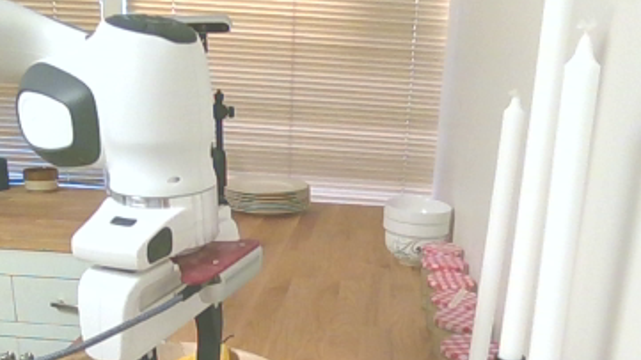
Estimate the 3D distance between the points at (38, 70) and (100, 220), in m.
0.134
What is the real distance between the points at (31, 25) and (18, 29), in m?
0.012
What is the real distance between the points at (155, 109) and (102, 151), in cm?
6.6
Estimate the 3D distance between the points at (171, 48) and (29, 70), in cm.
13.7
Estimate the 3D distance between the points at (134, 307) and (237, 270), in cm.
15.7
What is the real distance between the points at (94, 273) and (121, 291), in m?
0.029
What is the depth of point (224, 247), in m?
0.662
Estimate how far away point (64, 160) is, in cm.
57.2
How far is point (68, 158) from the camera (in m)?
0.567
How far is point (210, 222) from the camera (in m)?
0.579
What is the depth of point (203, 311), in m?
0.667
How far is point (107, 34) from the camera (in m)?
0.516
